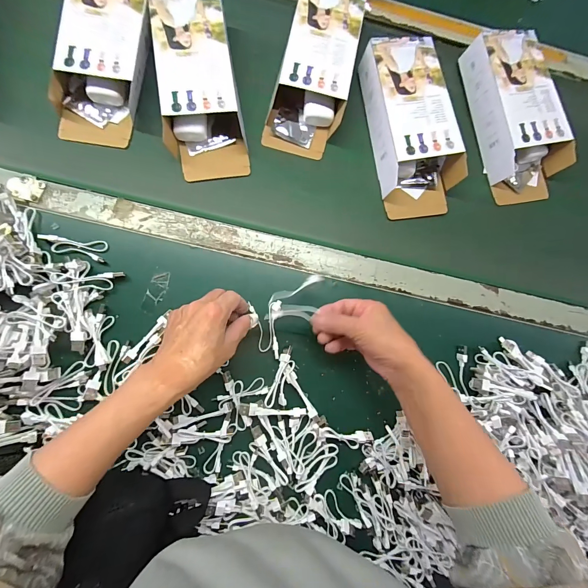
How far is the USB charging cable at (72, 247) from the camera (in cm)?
39.7
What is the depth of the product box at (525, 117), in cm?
48.3
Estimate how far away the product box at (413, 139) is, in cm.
46.4
